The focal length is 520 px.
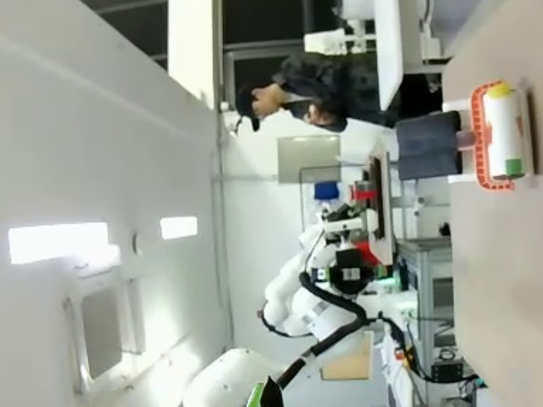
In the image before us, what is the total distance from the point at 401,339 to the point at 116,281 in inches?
74.69

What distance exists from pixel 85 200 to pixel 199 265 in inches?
93.66

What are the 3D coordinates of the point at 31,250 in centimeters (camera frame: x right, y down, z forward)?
(-120.3, 21.7, 240.1)

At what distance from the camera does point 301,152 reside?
6.290 m

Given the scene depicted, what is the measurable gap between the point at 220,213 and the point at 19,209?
158.28 inches

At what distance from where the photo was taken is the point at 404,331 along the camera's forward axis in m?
2.306

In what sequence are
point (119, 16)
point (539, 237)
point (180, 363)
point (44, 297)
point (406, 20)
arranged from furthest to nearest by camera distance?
point (119, 16) → point (180, 363) → point (44, 297) → point (406, 20) → point (539, 237)

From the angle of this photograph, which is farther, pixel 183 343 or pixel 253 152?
pixel 253 152

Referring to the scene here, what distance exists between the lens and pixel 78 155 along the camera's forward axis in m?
2.997

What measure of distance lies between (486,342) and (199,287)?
459.4 centimetres

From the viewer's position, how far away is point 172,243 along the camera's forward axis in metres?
4.539

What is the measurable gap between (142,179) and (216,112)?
8.018 feet

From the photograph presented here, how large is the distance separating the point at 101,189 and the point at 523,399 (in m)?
3.048

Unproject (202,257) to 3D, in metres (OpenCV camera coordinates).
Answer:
(-0.734, 0.557, 5.375)

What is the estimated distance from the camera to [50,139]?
266.3cm

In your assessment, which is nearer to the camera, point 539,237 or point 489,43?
point 539,237

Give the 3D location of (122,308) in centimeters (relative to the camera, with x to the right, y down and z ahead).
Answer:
(-101.2, 69.2, 334.8)

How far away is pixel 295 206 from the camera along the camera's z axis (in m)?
6.282

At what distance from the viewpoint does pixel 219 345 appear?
571.5 centimetres

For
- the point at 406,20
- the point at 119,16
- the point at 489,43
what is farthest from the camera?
the point at 119,16

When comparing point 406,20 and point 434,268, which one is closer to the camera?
point 406,20

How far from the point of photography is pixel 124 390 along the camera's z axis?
317.4cm

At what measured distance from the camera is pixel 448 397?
2312 millimetres
